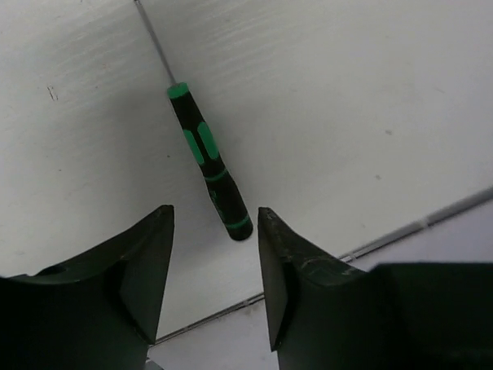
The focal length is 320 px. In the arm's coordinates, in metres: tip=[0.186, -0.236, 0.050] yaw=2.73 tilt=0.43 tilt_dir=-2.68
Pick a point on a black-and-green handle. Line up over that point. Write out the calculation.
Black-and-green handle: pixel (224, 191)
Where the gripper would land: (201, 181)
Error right in the picture ≈ 0.011 m
Error up in the picture ≈ -0.005 m
Picture right, in the arm's axes = (cos(yaw), sin(yaw)) = (cos(2.73), sin(2.73)) = (-0.916, 0.400)
Picture up, in the arm's axes = (-sin(yaw), cos(yaw)) = (-0.400, -0.916)
Move = error right × picture right + error up × picture up = 0.011 × (-0.916, 0.400) + (-0.005) × (-0.400, -0.916) = (-0.008, 0.009) m
Target = tip + move = (0.186, -0.236) + (-0.008, 0.009) = (0.178, -0.227) m
Length of the move = √((-0.008)² + 0.009²) = 0.012 m
Lined up before the move (within 0.02 m)? 0.012 < 0.02, so yes
